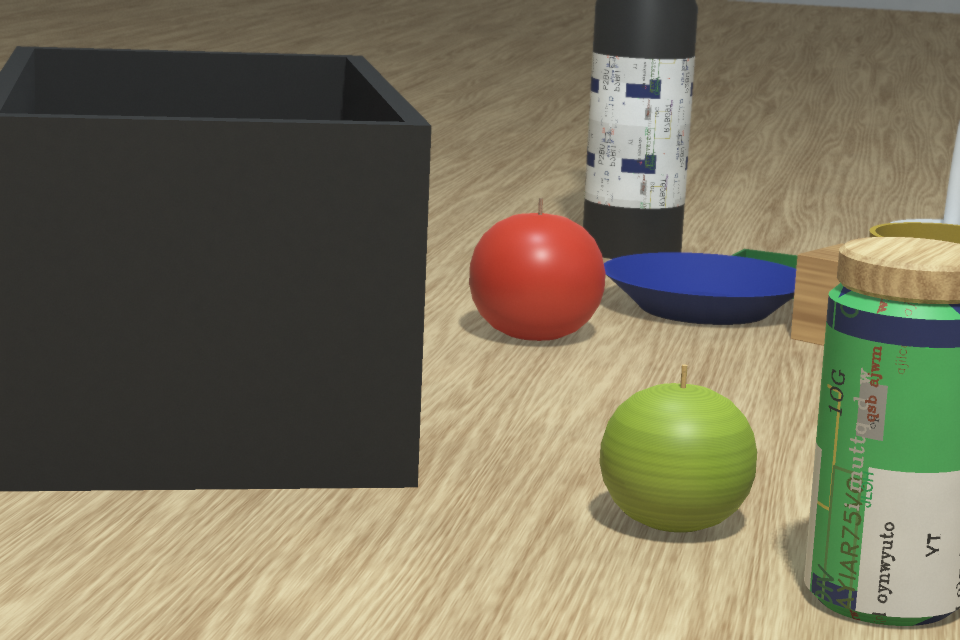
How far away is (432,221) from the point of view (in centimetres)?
158.8

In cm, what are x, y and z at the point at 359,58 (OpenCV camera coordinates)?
(-7.0, -15.3, 115.2)

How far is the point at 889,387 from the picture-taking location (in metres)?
0.752

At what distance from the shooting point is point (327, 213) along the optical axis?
88.4 cm

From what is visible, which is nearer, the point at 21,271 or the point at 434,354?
the point at 21,271

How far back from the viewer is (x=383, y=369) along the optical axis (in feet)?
2.969

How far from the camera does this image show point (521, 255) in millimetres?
1171

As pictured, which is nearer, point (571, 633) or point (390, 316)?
point (571, 633)

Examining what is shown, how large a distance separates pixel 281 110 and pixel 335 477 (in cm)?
31.8

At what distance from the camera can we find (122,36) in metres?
2.967

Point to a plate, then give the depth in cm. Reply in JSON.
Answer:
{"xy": [703, 281], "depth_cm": 135.9}

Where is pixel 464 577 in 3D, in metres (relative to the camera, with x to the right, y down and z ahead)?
(-0.006, 0.106, 0.809)

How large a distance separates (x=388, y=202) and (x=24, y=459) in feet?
0.658

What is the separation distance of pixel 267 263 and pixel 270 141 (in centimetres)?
5.5

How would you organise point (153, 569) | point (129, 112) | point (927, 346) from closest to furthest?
1. point (927, 346)
2. point (153, 569)
3. point (129, 112)

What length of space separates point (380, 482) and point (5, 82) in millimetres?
273

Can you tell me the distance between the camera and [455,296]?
1322 millimetres

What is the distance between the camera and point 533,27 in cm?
344.4
